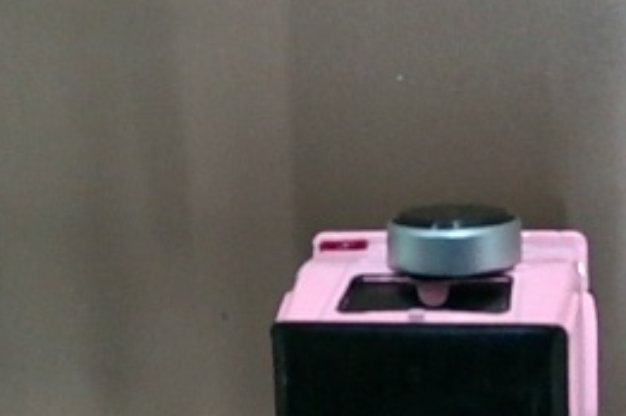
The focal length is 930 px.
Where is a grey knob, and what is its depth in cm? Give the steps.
Position in the image: (431, 240)
Edges: (388, 240), (519, 240)
Size in pixels = 519 - 388 = 131 px
Actual size ≈ 2.0 cm
Distance = focal length * actual size / size in pixels = 930 * 2.0 / 131 = 14.2 cm
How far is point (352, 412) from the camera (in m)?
0.127
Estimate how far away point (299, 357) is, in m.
0.127
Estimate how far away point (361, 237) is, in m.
0.168
